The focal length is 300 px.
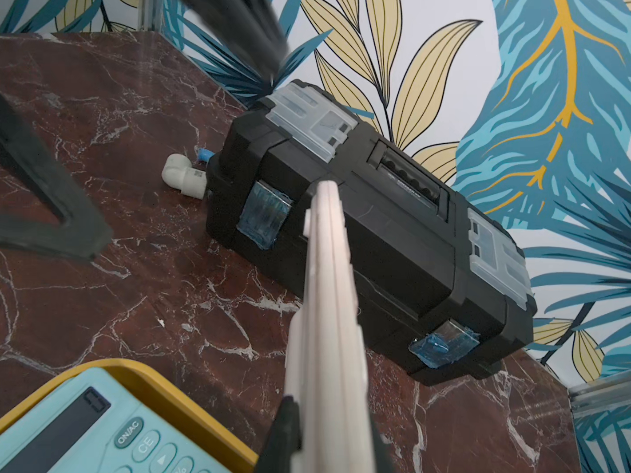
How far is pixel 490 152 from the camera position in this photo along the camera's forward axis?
0.51 meters

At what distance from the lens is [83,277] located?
0.32 m

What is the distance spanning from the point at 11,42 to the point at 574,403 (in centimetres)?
117.3

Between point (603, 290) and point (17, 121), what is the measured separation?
757 mm

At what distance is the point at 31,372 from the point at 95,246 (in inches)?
9.53

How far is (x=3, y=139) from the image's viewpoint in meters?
0.11

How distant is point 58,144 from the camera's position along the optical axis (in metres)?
0.40

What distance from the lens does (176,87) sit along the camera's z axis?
22.92 inches

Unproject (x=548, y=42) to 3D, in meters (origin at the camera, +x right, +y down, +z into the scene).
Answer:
(0.330, -0.255, 0.414)

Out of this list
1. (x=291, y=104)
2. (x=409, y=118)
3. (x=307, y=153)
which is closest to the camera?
(x=307, y=153)

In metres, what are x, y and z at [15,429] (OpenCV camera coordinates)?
(-0.170, 0.102, 0.175)

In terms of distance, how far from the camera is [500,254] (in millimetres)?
375

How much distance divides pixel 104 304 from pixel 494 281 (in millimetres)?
423

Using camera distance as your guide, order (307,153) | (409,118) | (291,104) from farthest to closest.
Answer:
(409,118), (291,104), (307,153)

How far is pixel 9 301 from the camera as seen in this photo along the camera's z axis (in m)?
0.29

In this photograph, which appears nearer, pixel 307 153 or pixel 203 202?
pixel 307 153

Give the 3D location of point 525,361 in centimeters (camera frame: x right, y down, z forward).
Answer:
(42.3, 23.5, 57.7)

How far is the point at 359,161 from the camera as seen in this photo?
35.1 cm

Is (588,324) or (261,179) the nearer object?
(261,179)

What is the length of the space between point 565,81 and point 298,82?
38.6 cm

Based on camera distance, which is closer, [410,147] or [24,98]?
[24,98]

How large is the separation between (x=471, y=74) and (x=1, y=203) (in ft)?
2.07

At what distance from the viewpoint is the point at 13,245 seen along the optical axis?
99 millimetres
